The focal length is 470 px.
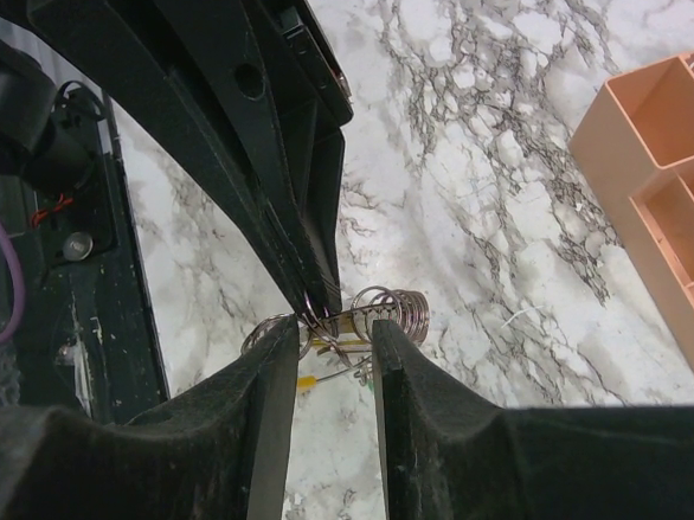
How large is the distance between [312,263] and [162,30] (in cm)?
8.2

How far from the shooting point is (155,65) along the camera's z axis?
0.433 feet

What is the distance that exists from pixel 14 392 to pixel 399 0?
54.9 cm

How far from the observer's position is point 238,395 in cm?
8.5

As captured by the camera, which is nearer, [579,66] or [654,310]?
[654,310]

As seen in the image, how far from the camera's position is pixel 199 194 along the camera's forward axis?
1.523ft

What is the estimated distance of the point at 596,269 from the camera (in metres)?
0.396

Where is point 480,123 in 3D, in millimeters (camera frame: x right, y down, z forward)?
(130, -133, 454)

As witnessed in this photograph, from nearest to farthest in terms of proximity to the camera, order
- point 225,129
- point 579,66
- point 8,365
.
point 225,129 < point 8,365 < point 579,66

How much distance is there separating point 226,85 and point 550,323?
1.116 ft

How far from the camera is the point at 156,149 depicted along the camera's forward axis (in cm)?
48.7

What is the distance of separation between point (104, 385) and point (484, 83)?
46.1cm

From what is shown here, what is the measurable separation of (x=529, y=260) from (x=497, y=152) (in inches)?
4.33

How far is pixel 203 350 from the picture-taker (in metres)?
0.413

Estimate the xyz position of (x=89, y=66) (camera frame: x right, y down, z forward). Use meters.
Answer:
(-0.072, -0.054, 0.131)

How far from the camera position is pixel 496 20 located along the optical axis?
491mm

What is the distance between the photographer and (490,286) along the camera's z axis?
1.320 feet

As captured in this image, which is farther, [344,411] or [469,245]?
[469,245]

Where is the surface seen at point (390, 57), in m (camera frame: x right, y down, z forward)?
(0.046, -0.213, 0.491)

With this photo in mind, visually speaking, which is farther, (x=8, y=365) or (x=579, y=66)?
(x=579, y=66)

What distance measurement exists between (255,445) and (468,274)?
13.75 inches

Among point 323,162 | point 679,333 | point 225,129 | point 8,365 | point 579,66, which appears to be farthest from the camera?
point 579,66

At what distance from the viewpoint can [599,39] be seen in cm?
47.0
